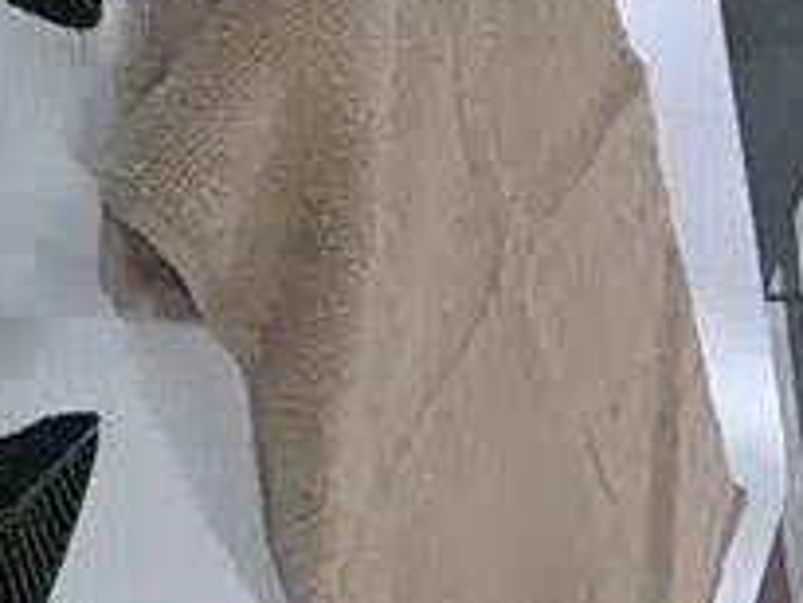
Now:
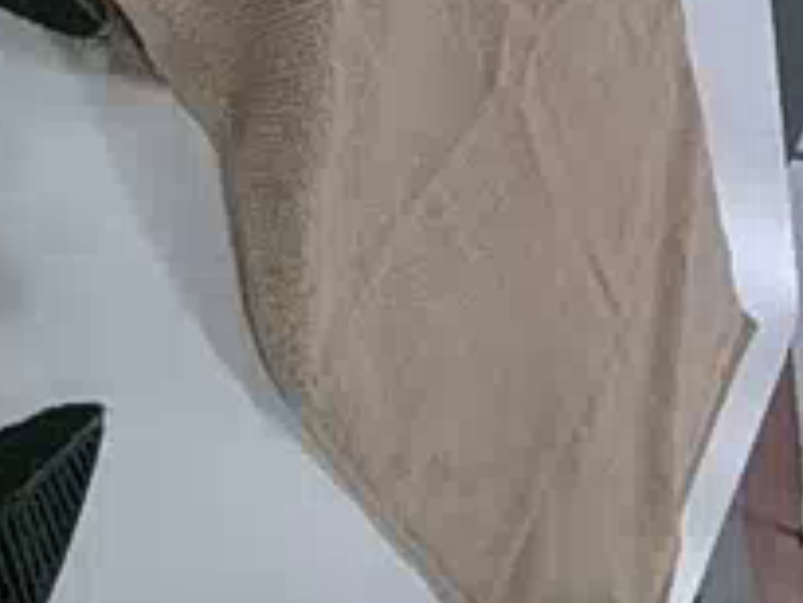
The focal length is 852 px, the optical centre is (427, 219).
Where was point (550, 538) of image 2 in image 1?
out of view
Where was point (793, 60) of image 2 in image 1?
[761, 205]
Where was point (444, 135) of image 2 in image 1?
[454, 339]
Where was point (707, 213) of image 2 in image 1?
[697, 388]
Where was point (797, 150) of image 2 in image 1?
[770, 293]
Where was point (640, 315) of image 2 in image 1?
[638, 496]
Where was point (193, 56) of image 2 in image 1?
[231, 292]
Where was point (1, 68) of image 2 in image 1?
[56, 316]
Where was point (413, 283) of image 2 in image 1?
[424, 488]
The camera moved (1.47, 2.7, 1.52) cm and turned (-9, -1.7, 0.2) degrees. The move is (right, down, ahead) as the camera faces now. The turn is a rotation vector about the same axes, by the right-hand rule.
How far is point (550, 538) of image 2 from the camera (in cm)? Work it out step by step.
In image 1: out of view, so can't triangulate
Depth ≈ 44.2 cm
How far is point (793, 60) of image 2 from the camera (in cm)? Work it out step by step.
In image 1: (761, 205)
Lens distortion: small
With the camera's turn undone = (761, 205) rotated by (9, 1.7, -0.2) degrees = (796, 67)
Disparity in y = 67 − 60 = 7 px, too small to triangulate
Depth ≈ 372.5 cm
